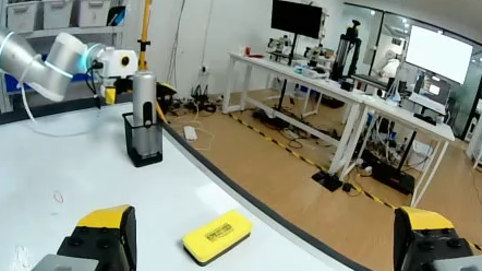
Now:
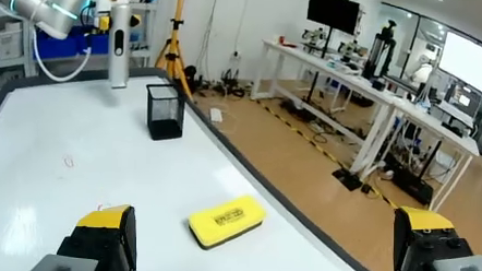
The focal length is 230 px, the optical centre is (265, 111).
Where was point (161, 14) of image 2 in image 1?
[128, 36]
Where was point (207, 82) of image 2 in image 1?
[178, 100]
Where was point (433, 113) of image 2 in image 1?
[404, 105]
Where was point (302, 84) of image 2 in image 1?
[272, 93]
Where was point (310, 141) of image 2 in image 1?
[285, 148]
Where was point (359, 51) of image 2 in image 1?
[325, 54]
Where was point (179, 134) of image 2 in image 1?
[160, 159]
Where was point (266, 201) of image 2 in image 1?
[251, 213]
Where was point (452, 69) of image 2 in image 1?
[418, 61]
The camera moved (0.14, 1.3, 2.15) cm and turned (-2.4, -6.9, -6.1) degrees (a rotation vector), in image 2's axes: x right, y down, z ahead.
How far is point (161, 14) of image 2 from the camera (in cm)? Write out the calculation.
Same point in image 1: (128, 36)
Lens distortion: too large to triangulate
Depth ≈ 208.9 cm
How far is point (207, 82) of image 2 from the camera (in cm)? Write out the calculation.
Same point in image 1: (178, 100)
Lens distortion: small
With the camera's turn undone = (178, 100) rotated by (2.4, 6.9, 6.1) degrees = (210, 83)
Disparity in x = 210 - 207 = 3 px, too small to triangulate
Depth ≈ 283.2 cm
